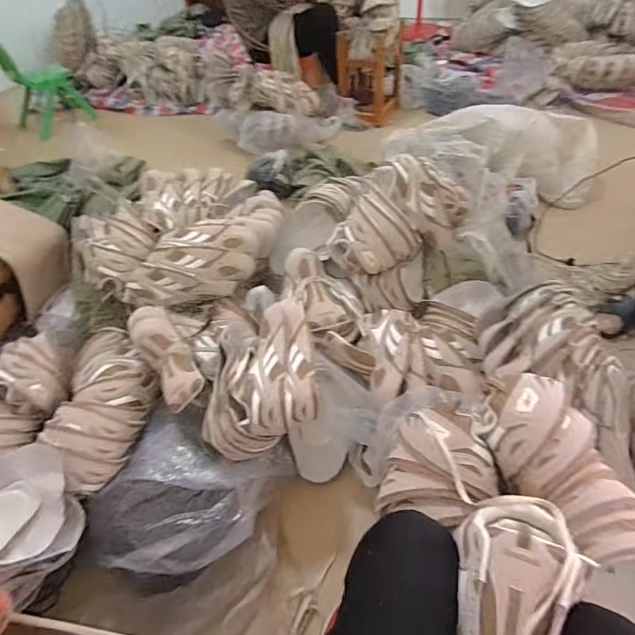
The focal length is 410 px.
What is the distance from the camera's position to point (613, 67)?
75.23 inches

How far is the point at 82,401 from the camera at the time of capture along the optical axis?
81.8 centimetres

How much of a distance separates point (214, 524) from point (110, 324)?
580 millimetres

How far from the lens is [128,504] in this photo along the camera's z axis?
74.1 centimetres

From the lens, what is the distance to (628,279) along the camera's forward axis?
42.50 inches

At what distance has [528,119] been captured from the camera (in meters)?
1.388

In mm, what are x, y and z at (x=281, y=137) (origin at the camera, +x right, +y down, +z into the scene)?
(-171, -850, 1921)

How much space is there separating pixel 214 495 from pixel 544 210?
128.8cm

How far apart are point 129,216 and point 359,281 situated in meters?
0.619

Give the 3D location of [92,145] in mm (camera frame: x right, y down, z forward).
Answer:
(-1124, -861, 2047)

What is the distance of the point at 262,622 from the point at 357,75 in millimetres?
2271

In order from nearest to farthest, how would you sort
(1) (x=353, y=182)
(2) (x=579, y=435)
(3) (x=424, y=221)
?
(2) (x=579, y=435), (3) (x=424, y=221), (1) (x=353, y=182)

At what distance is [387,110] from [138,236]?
1633mm

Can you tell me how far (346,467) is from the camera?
878 millimetres

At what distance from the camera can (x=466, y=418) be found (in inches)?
21.88

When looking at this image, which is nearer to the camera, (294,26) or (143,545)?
(143,545)

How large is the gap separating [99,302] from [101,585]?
636mm

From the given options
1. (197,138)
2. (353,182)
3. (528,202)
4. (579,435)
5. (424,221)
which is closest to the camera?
(579,435)

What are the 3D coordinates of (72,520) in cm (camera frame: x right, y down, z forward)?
(-43.0, 35.7, 72.6)

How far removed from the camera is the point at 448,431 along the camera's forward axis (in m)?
0.561

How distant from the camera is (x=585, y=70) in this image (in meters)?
2.019

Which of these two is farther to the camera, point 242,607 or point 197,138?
point 197,138

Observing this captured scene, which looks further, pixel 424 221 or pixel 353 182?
pixel 353 182
